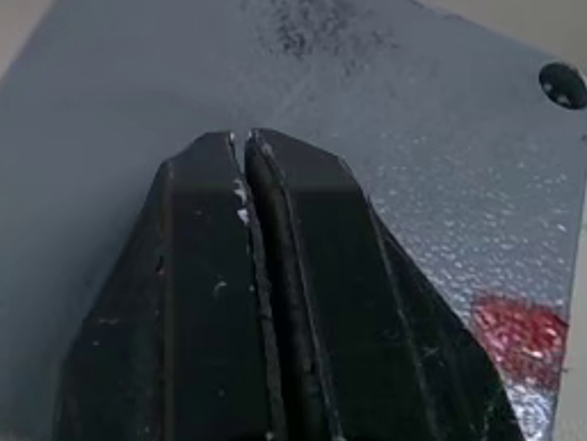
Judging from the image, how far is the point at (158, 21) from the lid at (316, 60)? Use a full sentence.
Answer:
Taking depth into account, the point at (158, 21) and the lid at (316, 60) are 2 cm apart.
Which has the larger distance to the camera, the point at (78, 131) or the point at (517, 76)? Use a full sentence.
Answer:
Of the point at (78, 131) and the point at (517, 76), the one farther from the camera is the point at (517, 76).
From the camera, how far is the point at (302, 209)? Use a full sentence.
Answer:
From the lens, the point at (302, 209) is about 8 cm away.
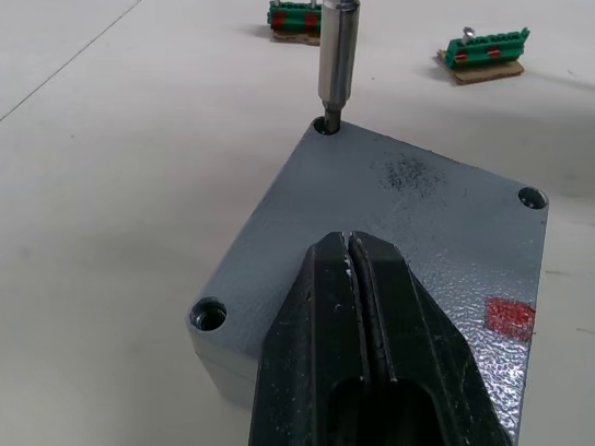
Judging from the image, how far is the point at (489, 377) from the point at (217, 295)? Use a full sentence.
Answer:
Taking depth into account, the point at (489, 377) and the point at (217, 295) are 6 cm apart.
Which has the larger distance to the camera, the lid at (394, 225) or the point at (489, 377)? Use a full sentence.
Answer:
Of the lid at (394, 225) and the point at (489, 377), the one farther from the camera is the lid at (394, 225).
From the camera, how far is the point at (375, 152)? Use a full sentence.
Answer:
From the lens, the point at (375, 152) is about 13 cm away.
